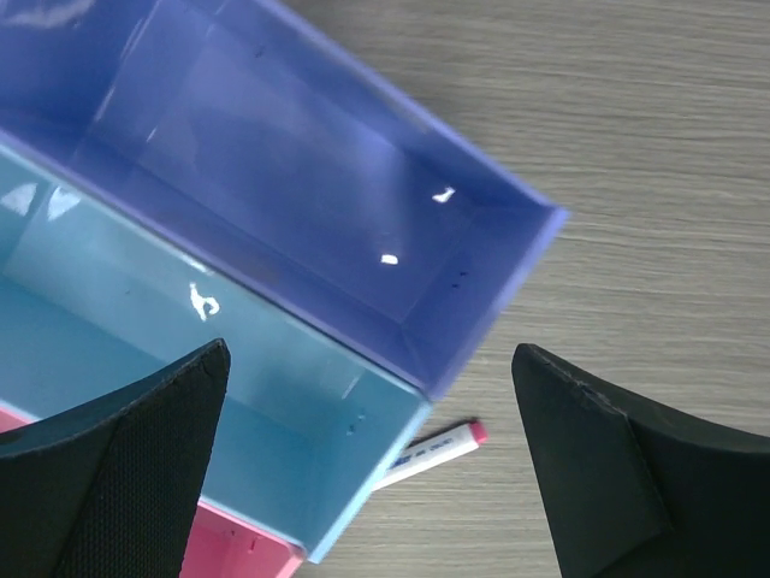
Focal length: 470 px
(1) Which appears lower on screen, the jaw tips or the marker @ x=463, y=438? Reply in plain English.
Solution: In the photo, the marker @ x=463, y=438 appears lower than the jaw tips.
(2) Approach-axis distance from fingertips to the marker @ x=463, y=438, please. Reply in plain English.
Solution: The forward offset of the marker @ x=463, y=438 from the gripper's fingertips along the tool axis is 0.014 meters.
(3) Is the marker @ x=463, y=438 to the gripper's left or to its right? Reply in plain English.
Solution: The lateral correction needed for the marker @ x=463, y=438 is to the right.
